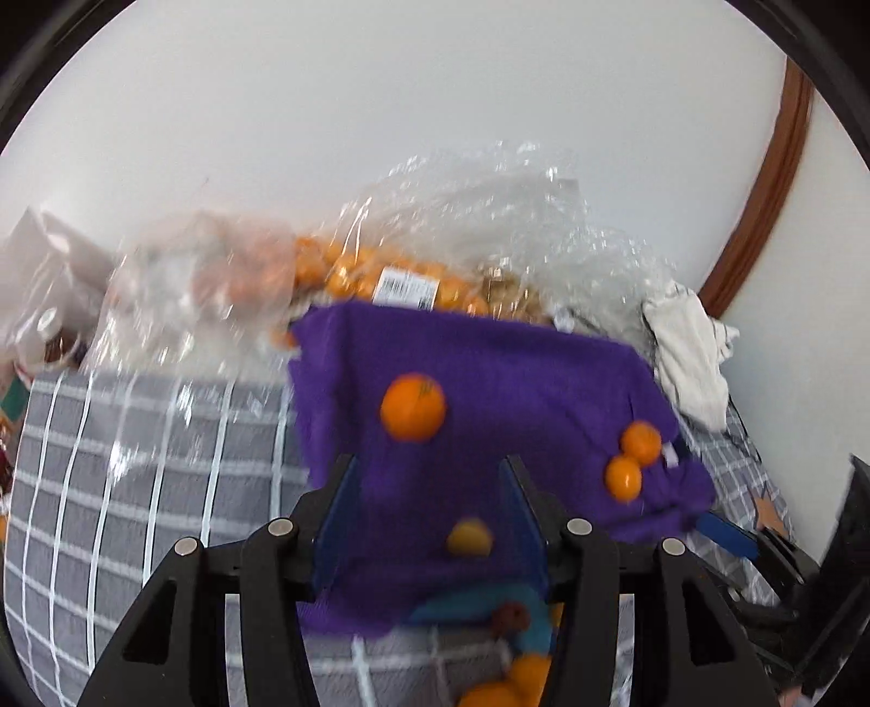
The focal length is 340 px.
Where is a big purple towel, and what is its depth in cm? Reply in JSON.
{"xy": [545, 396], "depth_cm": 29.3}
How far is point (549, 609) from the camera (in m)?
0.165
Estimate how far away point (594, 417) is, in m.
0.291
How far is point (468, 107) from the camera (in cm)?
27.5
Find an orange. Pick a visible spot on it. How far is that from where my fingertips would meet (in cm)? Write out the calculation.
Where the fingertips would meet: pixel (429, 465), depth ≈ 13.1 cm
Orange: pixel (412, 406), depth ≈ 20.8 cm
Ahead = object depth − fingertip depth = 20.8 − 13.1 = 7.7 cm
Right of the fingertips ≈ -1.1 cm
Down from the fingertips ≈ -1.7 cm
Straight-line distance = √(ahead² + right² + down²) = √(7.7² + (-1.1)² + (-1.7)²) = 8.0 cm
